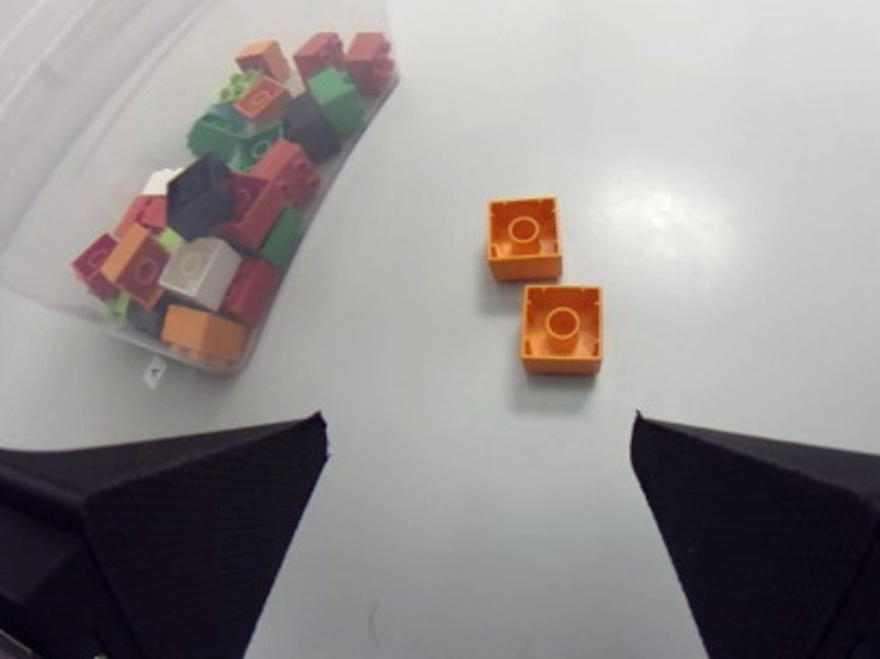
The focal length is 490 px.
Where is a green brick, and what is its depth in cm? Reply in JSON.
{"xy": [277, 249], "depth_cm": 23.7}
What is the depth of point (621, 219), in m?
0.230
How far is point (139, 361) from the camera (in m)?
0.250
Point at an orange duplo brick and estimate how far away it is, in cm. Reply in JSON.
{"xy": [563, 307], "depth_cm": 19.4}
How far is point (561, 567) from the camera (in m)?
0.172
